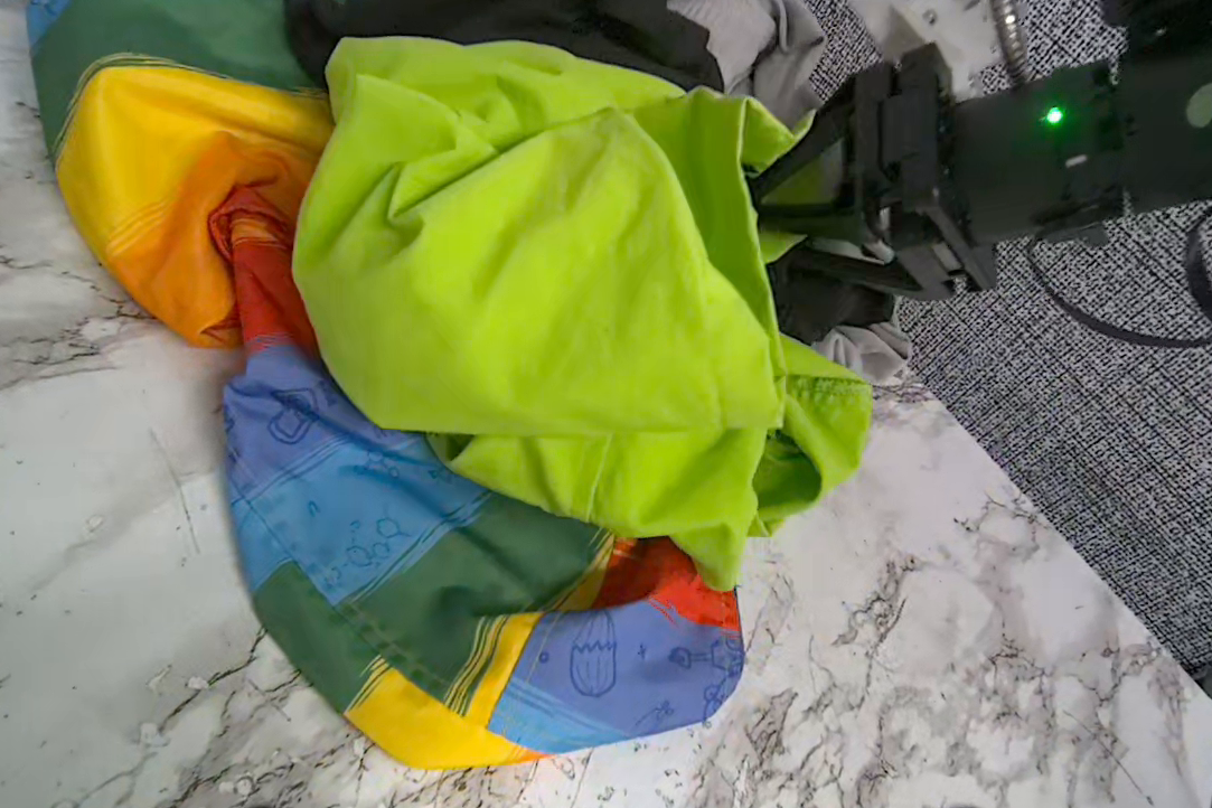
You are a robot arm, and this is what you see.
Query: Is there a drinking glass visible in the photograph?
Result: No, there is no drinking glass visible in the photograph.
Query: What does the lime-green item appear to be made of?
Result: Woven fabric.
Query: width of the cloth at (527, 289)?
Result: The cloth at (527, 289): about 22 cm.
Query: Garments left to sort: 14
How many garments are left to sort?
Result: There are 14 garments left to sort.
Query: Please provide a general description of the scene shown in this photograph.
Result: Several crumpled pieces of fabric, including a bright lime-green one and a multicoloured one with printed drawings, lie in a pile on a pale marble-patterned surface. A black mechanical gripper with a small green light reaches in from the upper right. A black-and-white woven-textured surface is visible along the right side.
